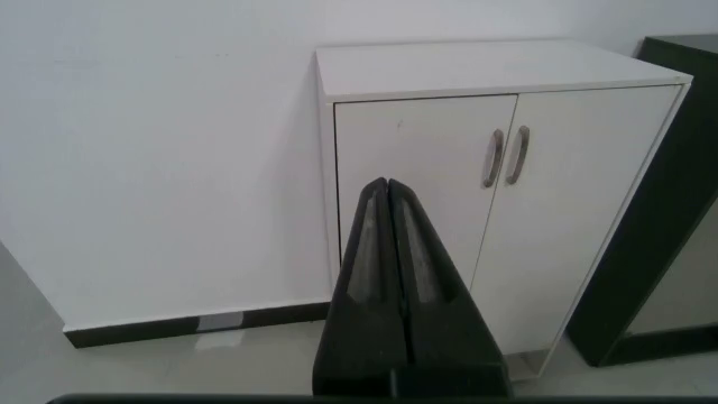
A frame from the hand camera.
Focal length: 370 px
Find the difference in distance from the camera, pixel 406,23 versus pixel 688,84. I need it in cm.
13.1 cm.
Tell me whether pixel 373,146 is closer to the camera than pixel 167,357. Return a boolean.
True
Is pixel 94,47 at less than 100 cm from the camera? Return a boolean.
True
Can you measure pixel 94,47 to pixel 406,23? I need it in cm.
48.5 cm.
